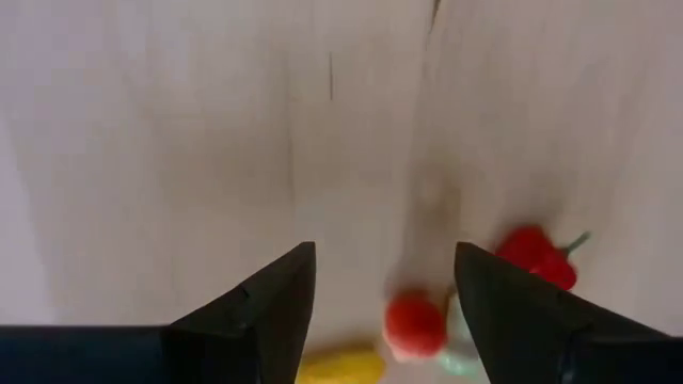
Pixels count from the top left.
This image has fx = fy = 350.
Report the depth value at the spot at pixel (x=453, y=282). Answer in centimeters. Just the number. 8.8
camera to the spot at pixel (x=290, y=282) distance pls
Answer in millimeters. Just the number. 77
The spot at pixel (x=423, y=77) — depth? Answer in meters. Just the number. 0.130
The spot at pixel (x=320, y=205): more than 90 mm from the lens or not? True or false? true
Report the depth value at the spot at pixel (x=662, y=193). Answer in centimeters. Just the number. 17.1
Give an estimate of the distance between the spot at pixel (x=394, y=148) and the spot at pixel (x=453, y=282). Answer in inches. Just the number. 2.5
